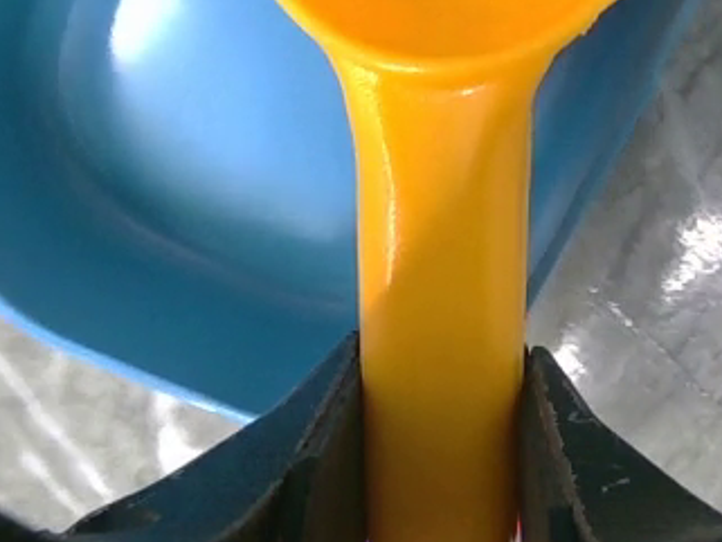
camera-to-pixel (581, 354) minus camera-to-pixel (565, 412), in cm? Answer: 9.5
Which lies at a shorter distance from the camera: the blue tray located at (66, 95) or pixel (16, 369)? Answer: blue tray located at (66, 95)
Range to pixel (255, 217), in cm? Answer: 21.2
What distance separates pixel (271, 66) from the camera, in cm? Answer: 19.6
Check: pixel (698, 324) nearer than 10 cm to camera? Return a boolean. Answer: False
